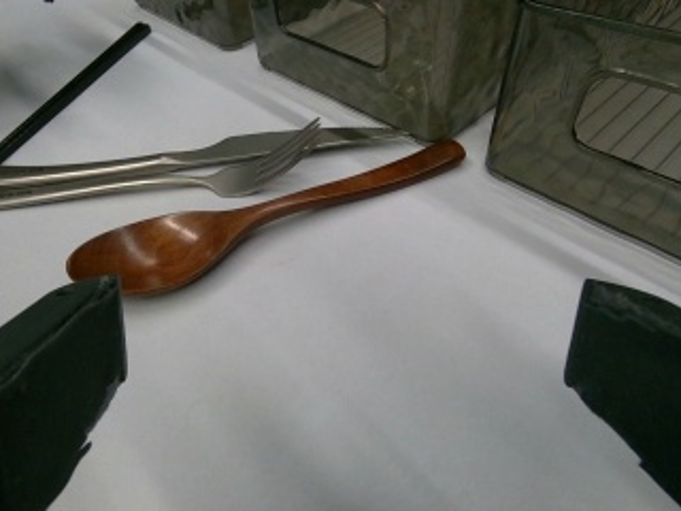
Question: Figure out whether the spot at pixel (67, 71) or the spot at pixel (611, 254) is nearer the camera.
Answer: the spot at pixel (611, 254)

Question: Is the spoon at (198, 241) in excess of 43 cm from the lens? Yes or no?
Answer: no

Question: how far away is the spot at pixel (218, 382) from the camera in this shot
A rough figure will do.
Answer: 16 cm

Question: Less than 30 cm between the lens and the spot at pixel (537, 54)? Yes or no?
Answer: yes

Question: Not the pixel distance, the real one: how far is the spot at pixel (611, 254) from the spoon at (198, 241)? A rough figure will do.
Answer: 16 cm

